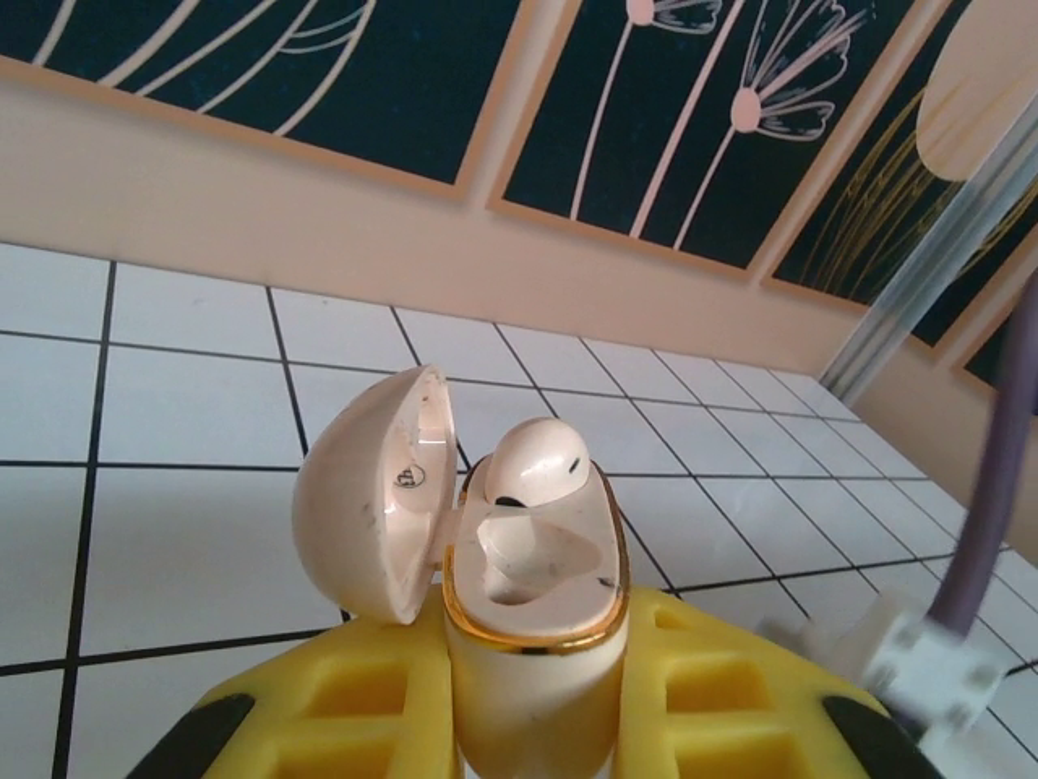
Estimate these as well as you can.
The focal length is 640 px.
Sweeping the gripper from the image's left edge toward its right edge, which object does it meet first, the lid or the earbud at (539,463)?
A) the earbud
B) the lid
B
If the lid is nudged a bit to the right in the camera view, does the horizontal gap between it and the earbud at (539,463) shrink?
A) no
B) yes
B
